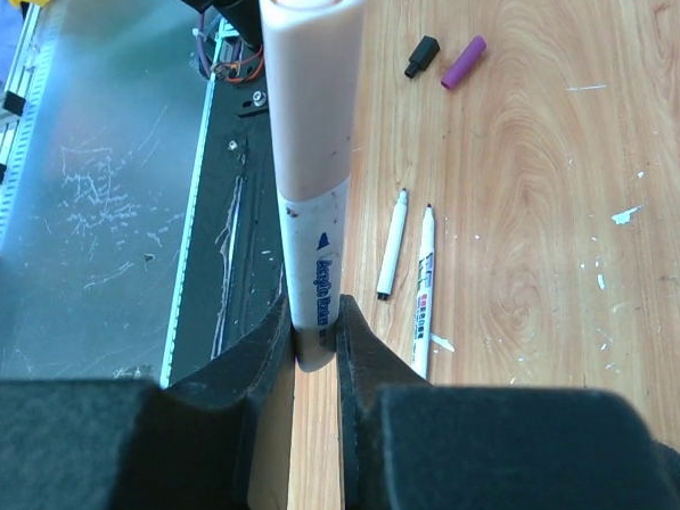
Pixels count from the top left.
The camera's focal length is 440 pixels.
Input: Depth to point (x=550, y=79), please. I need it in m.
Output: Around 0.307 m.
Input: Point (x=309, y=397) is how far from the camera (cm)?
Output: 32.9 cm or so.
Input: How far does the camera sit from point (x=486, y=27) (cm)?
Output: About 34.0 cm from the camera.
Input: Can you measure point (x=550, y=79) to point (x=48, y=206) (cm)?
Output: Somewhere around 57.5 cm.
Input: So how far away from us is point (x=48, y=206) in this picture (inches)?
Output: Point (x=48, y=206) sits about 21.7 in away.
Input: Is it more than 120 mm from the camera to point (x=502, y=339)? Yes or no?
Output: Yes.
